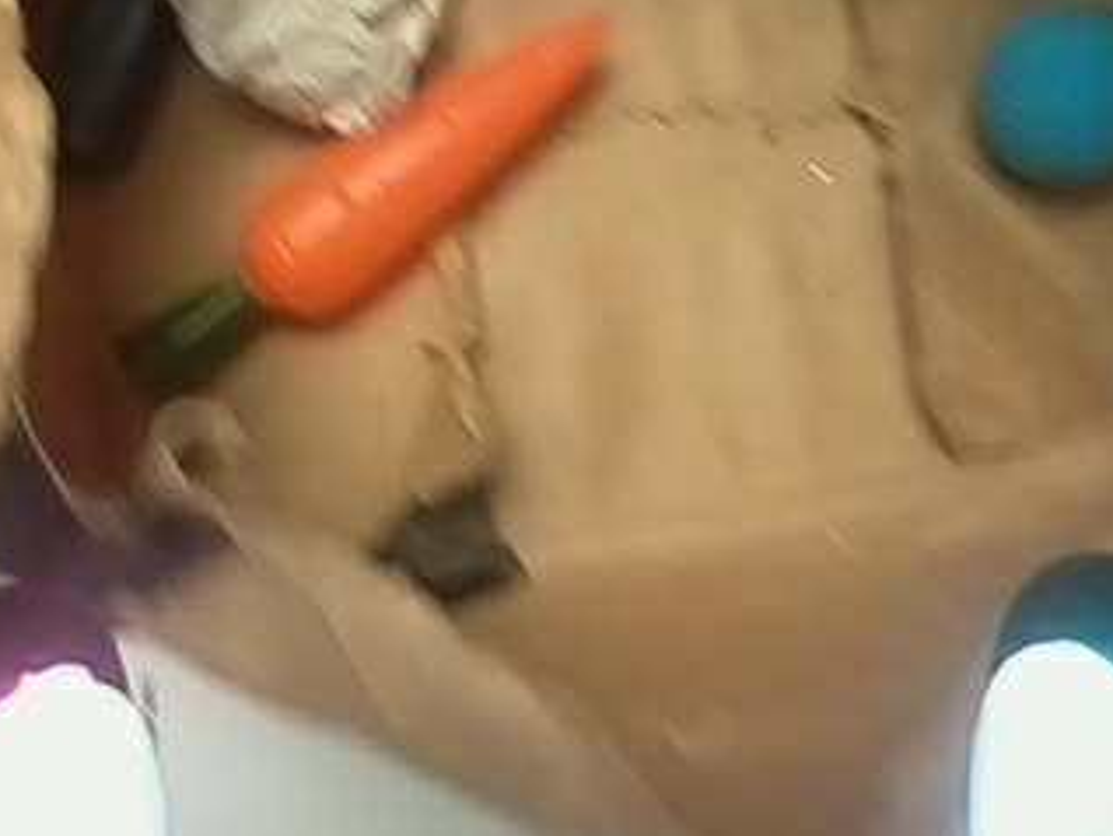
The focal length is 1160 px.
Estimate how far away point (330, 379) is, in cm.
26.8
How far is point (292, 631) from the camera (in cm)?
14.9
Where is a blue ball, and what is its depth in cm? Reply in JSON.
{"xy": [1069, 75], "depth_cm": 24.6}
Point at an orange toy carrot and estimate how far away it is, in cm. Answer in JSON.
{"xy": [358, 208], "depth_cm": 25.5}
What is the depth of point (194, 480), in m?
0.151
